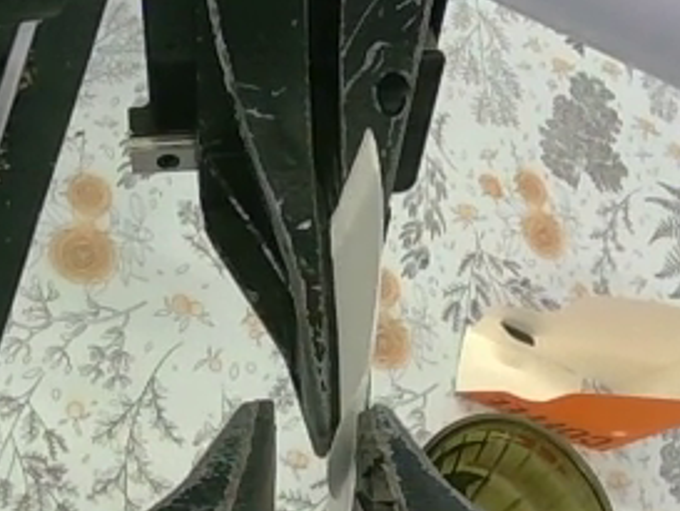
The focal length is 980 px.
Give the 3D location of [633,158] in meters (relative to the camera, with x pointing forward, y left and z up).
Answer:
(0.841, -0.251, 0.082)

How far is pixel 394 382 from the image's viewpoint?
0.636m

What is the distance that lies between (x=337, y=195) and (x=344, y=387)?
0.042m

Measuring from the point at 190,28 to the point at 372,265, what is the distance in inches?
2.63

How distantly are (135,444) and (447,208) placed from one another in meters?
0.300

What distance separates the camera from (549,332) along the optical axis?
0.664 m

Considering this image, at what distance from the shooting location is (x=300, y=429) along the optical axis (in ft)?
1.938

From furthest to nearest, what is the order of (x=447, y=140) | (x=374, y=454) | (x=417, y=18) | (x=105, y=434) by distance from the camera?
(x=447, y=140)
(x=105, y=434)
(x=417, y=18)
(x=374, y=454)

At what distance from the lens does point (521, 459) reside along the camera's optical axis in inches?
16.11

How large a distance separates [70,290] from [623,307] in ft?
1.113

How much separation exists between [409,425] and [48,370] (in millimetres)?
230

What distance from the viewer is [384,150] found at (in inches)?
8.44

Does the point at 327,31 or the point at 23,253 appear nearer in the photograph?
the point at 327,31

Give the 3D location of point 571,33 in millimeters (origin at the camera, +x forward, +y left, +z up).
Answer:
(958, -223, 213)

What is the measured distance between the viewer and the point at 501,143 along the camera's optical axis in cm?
77.7

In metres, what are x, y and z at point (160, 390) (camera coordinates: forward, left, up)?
(0.563, 0.104, -0.078)

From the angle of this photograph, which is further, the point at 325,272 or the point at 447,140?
the point at 447,140

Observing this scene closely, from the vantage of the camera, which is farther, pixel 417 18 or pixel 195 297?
pixel 195 297

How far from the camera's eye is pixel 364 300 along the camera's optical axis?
217 millimetres

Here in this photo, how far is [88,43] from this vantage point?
2.124ft

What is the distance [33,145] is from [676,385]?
42.3 cm

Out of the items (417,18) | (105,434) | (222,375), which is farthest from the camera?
(222,375)

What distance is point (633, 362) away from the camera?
66.4 cm
